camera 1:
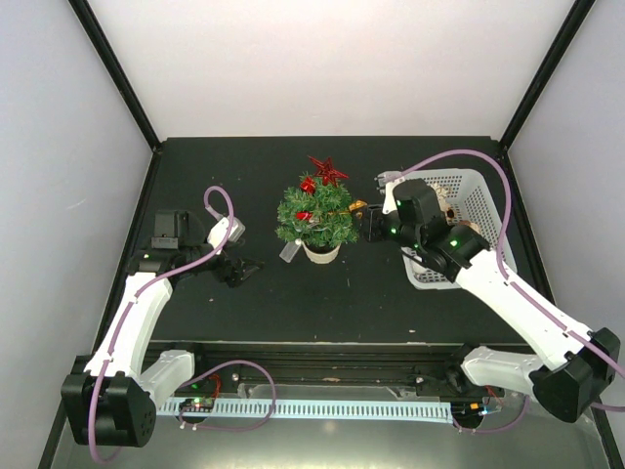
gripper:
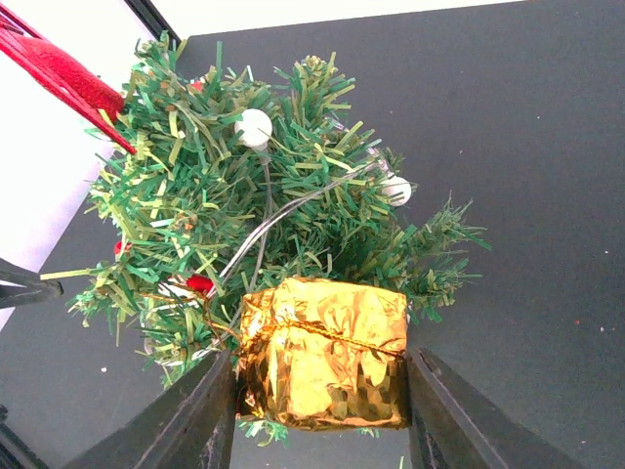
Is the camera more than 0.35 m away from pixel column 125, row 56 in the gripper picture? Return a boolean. True
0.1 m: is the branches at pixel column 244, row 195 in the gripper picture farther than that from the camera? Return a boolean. True
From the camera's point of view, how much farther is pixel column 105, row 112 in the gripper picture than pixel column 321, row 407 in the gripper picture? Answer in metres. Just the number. 0.024
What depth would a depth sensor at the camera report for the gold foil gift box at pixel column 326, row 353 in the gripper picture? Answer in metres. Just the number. 0.087
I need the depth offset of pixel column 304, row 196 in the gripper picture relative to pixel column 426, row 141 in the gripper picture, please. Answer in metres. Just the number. -0.264
